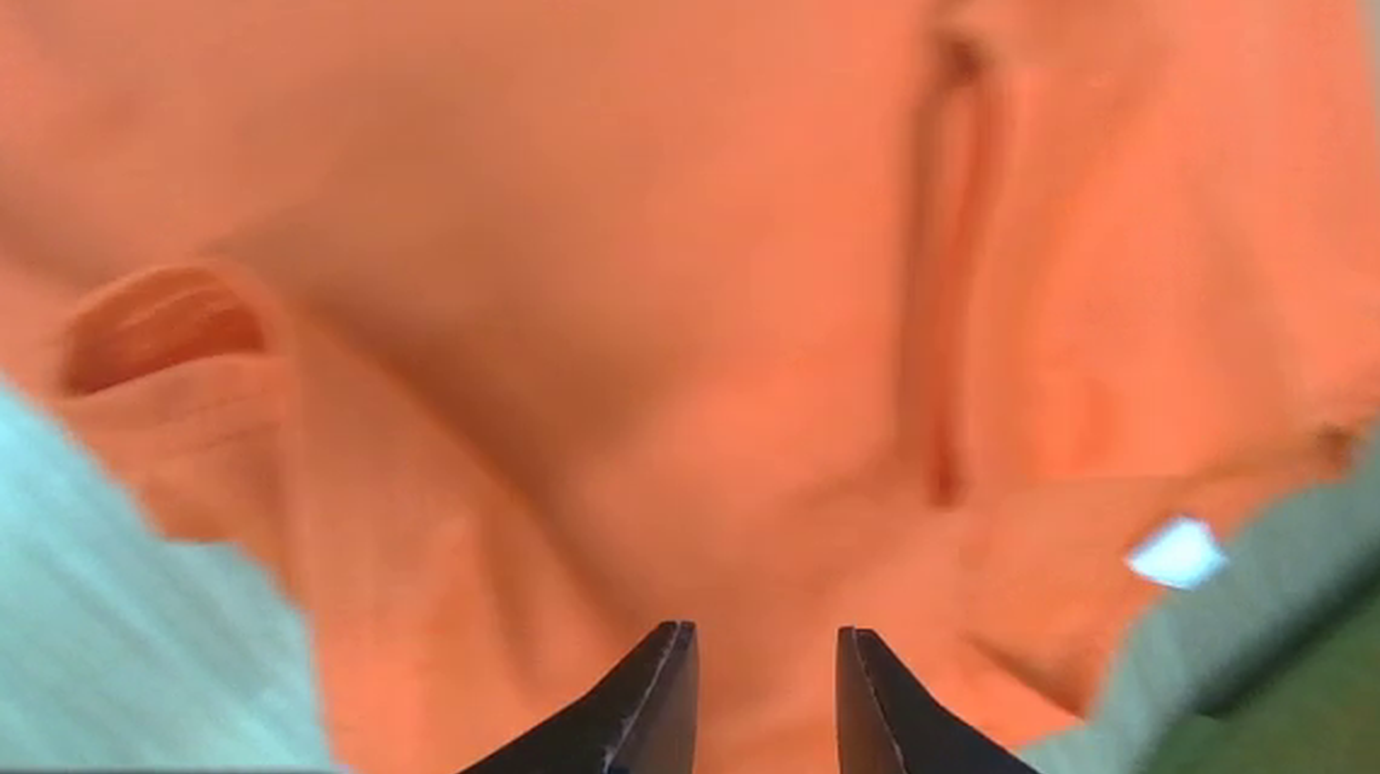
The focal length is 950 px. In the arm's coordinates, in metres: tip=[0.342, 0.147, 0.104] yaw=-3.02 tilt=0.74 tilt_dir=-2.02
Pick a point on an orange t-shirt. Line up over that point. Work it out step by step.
Orange t-shirt: at (562, 301)
Where the gripper would land: (605, 520)
Offset right in the image ≈ -0.008 m
Offset up in the image ≈ 0.051 m
Image right, in the arm's axes = (cos(yaw), sin(yaw)) = (cos(-3.02), sin(-3.02)) = (-0.993, -0.121)
Image up, in the arm's axes = (-sin(yaw), cos(yaw)) = (0.121, -0.993)
Move = offset right × image right + offset up × image up = -0.008 × (-0.993, -0.121) + 0.051 × (0.121, -0.993) = (0.014, -0.050) m
Goal = tip + move = (0.342, 0.147) + (0.014, -0.050) = (0.356, 0.097) m
Length of the move = √(0.014² + (-0.050)²) = 0.052 m
Lined up already (within 0.02 m)? 0.052 ≥ 0.02, so no
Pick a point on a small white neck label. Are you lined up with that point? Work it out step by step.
Small white neck label: at (1180, 555)
Where the gripper would land: (605, 520)
Offset right in the image ≈ 0.188 m
Offset up in the image ≈ -0.030 m
Image right, in the arm's axes = (cos(yaw), sin(yaw)) = (cos(-3.02), sin(-3.02)) = (-0.993, -0.121)
Image up, in the arm's axes = (-sin(yaw), cos(yaw)) = (0.121, -0.993)
Move = offset right × image right + offset up × image up = 0.188 × (-0.993, -0.121) + (-0.030) × (0.121, -0.993) = (-0.190, 0.007) m
Goal = tip + move = (0.342, 0.147) + (-0.190, 0.007) = (0.152, 0.154) m
Length of the move = √((-0.190)² + 0.007²) = 0.190 m
Lined up (within 0.02 m)? 0.190 ≥ 0.02, so no
